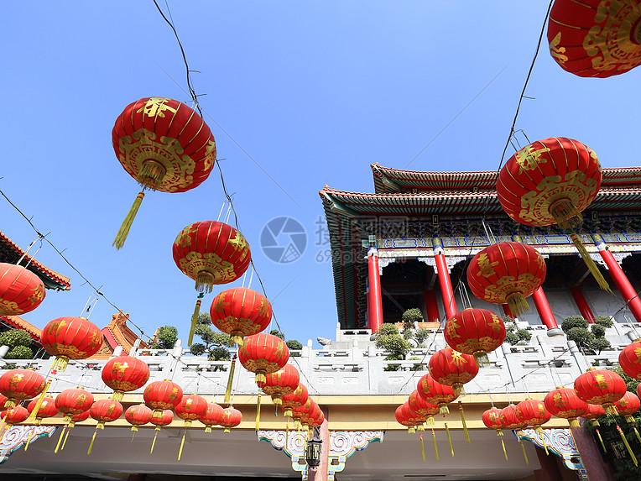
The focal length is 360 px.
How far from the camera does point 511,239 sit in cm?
1355

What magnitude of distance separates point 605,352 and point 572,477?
259cm

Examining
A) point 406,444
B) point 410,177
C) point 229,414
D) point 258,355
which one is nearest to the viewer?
point 258,355

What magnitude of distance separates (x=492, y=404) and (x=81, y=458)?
9.68 m

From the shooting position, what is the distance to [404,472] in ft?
27.8

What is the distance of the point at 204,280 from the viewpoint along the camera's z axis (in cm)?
375

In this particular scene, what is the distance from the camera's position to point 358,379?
7223 millimetres

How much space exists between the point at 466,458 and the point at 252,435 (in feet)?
16.0

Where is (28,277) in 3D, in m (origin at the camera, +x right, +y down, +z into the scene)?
(-3.32, 0.42, 4.25)

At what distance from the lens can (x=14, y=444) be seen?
7.62 meters

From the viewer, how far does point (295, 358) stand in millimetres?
7503

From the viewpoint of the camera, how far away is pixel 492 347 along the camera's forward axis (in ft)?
14.2

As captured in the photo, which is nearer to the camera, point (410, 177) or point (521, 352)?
point (521, 352)

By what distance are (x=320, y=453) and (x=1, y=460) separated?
6.54 m

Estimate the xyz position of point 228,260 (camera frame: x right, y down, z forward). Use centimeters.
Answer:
(-93, 20, 371)

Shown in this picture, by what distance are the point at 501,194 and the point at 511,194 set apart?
0.12 metres

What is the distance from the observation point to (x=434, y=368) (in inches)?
189

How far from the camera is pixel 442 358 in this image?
15.5 ft

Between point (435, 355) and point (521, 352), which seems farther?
point (521, 352)

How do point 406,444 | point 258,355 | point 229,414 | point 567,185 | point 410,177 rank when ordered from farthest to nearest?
point 410,177
point 406,444
point 229,414
point 258,355
point 567,185

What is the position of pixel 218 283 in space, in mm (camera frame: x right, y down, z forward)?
(-1077, 454, 3889)

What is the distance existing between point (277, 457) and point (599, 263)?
12513 millimetres

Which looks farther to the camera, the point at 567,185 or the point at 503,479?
the point at 503,479
